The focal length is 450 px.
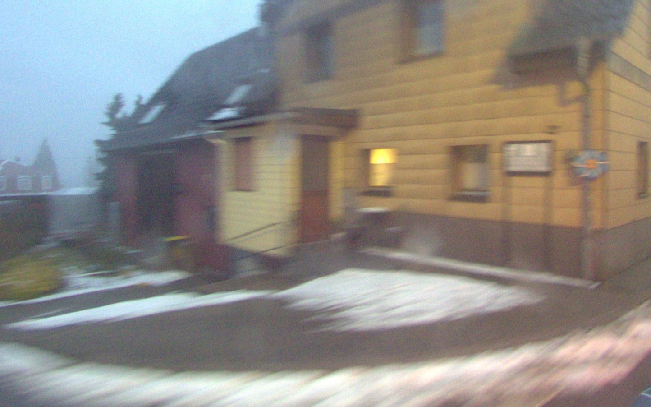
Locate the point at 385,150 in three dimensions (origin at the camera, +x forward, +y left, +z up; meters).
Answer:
(10.56, -1.40, 1.22)

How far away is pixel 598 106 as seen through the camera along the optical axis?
20.5ft

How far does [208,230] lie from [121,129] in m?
8.36

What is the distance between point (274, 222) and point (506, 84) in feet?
15.7

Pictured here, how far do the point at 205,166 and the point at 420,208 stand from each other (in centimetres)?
766

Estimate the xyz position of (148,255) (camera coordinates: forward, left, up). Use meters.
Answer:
(16.57, 6.63, -1.87)

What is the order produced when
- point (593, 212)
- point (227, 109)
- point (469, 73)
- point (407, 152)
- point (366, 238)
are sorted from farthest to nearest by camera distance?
1. point (227, 109)
2. point (366, 238)
3. point (407, 152)
4. point (469, 73)
5. point (593, 212)

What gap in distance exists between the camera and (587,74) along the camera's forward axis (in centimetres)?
603

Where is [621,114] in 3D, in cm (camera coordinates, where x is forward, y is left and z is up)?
(653, -416, 121)

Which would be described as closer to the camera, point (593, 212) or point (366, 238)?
point (593, 212)

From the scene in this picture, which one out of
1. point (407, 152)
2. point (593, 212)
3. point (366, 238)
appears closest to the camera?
point (593, 212)

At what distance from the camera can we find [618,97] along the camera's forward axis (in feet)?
21.1

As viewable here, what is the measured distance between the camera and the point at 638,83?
7077mm

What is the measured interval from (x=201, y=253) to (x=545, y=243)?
1011 cm

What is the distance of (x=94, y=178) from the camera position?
31440 millimetres

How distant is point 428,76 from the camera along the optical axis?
801 centimetres

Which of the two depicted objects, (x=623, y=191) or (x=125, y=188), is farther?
(x=125, y=188)

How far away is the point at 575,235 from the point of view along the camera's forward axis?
6.57 metres

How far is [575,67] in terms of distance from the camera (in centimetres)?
640

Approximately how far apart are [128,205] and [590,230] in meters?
16.7

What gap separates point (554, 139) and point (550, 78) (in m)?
0.86

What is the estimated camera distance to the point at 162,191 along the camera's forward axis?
16.1 meters

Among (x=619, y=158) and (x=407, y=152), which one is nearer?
(x=619, y=158)
